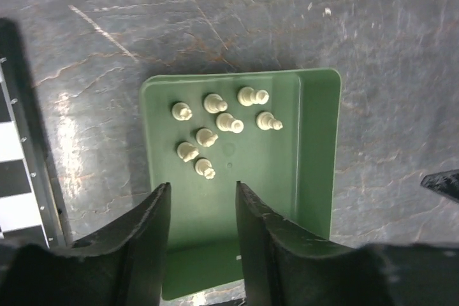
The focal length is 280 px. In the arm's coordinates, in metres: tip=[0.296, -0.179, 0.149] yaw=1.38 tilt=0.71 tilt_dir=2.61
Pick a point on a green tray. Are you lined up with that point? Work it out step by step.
Green tray: at (282, 159)
Where the gripper would land if lowered vertically: (166, 143)
Offset right in the image ≈ 0.136 m
Offset up in the image ≈ -0.027 m
Image right, in the arm's axes = (cos(yaw), sin(yaw)) = (cos(1.38), sin(1.38)) = (0.190, 0.982)
Image up, in the arm's axes = (-sin(yaw), cos(yaw)) = (-0.982, 0.190)
Move = offset right * image right + offset up * image up = 0.136 * (0.190, 0.982) + (-0.027) * (-0.982, 0.190) = (0.052, 0.128) m
Target = tip + move = (0.296, -0.179) + (0.052, 0.128) = (0.348, -0.051) m
Length of the move = sqrt(0.052^2 + 0.128^2) = 0.138 m
Lined up (within 0.02 m)? 0.138 >= 0.02, so no
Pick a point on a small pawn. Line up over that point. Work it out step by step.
Small pawn: at (266, 122)
Where the gripper would land if lowered vertically: (166, 143)
Offset right in the image ≈ 0.105 m
Offset up in the image ≈ 0.019 m
Image right, in the arm's axes = (cos(yaw), sin(yaw)) = (cos(1.38), sin(1.38)) = (0.190, 0.982)
Image up, in the arm's axes = (-sin(yaw), cos(yaw)) = (-0.982, 0.190)
Move = offset right * image right + offset up * image up = 0.105 * (0.190, 0.982) + 0.019 * (-0.982, 0.190) = (0.001, 0.107) m
Target = tip + move = (0.296, -0.179) + (0.001, 0.107) = (0.297, -0.072) m
Length of the move = sqrt(0.001^2 + 0.107^2) = 0.107 m
Lined up before moving (within 0.02 m)? 0.107 >= 0.02, so no
